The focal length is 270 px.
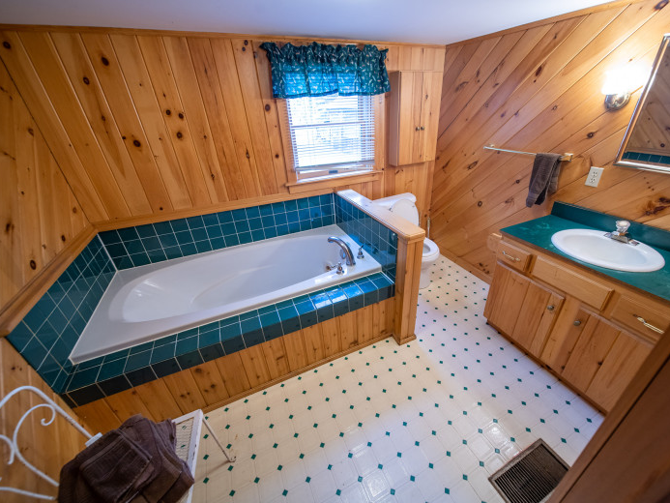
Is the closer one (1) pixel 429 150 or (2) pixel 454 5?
(2) pixel 454 5

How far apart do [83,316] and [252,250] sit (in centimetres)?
108

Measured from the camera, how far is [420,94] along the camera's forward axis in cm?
223

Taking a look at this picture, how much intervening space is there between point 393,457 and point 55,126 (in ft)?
8.38

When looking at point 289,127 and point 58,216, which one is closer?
point 58,216

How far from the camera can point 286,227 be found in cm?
242

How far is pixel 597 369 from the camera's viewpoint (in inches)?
51.8

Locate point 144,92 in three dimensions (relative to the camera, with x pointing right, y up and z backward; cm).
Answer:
(-113, 95, -170)

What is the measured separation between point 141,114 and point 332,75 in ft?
4.14

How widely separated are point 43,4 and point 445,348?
8.84 feet

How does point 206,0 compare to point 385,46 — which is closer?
point 206,0

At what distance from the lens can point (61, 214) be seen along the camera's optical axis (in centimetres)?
163

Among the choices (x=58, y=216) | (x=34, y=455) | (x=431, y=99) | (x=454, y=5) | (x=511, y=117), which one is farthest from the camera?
(x=431, y=99)

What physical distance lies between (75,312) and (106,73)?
1326 millimetres

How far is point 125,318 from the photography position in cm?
168

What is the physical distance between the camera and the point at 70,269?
1.54 metres

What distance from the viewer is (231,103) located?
6.18 feet

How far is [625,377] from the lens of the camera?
1200 mm

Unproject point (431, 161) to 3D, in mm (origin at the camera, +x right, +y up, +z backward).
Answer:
(974, 895, -2651)

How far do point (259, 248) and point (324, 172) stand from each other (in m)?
0.83

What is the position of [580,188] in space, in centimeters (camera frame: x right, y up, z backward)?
(156, 40, -163)

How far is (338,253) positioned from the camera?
233cm

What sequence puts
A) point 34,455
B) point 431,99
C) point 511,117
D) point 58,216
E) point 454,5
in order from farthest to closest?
point 431,99 → point 511,117 → point 58,216 → point 454,5 → point 34,455
